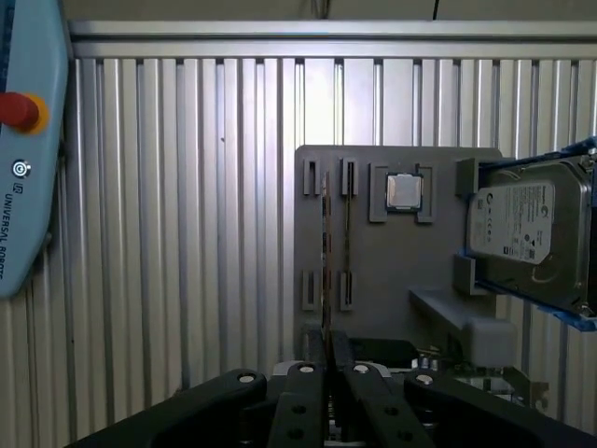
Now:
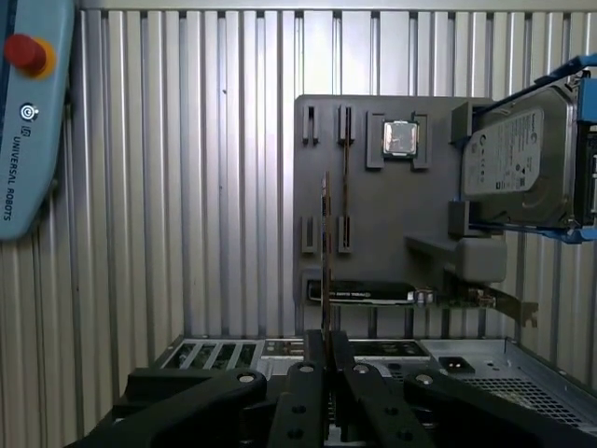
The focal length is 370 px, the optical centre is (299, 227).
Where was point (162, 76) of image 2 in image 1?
[159, 125]
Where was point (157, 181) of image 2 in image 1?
[153, 233]
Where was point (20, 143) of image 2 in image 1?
[13, 200]
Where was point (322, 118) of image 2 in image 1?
[323, 172]
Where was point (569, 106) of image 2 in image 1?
[583, 188]
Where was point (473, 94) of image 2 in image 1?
[479, 143]
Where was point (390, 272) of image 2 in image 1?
[393, 326]
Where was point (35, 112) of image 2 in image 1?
[28, 168]
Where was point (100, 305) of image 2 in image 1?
[96, 358]
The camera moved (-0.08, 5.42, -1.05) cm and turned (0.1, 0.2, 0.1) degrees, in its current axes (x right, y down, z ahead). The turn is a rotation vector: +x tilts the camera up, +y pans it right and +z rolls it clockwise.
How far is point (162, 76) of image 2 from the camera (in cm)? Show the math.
Same point in image 1: (159, 125)
Lens distortion: small
Without the rotation = (159, 125) rotated by (-0.1, -0.2, -0.1) degrees = (157, 126)
Parallax in y = 126 − 76 = 50 px
Pixels from centre = 126 − 227 = -101 px
Depth = (focal length × move down − pixels from centre × move ahead) / parallax = (370 × 5.42 − (-101) × (-1.05)) / 50 = (2005.4 − 106.05) / 50 = 1899.35 / 50 = 38.0 cm
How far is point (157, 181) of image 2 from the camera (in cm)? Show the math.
Same point in image 1: (153, 233)
Lens distortion: small
Without the rotation = (153, 233) rotated by (-0.1, -0.2, -0.1) degrees = (152, 234)
Parallax in y = 234 − 181 = 53 px
Pixels from centre = 234 − 227 = 7 px
Depth = (focal length × move down − pixels from centre × move ahead) / parallax = (370 × 5.42 − 7 × (-1.05)) / 53 = (2005.4 − (-7.35)) / 53 = 2012.75 / 53 = 38.0 cm
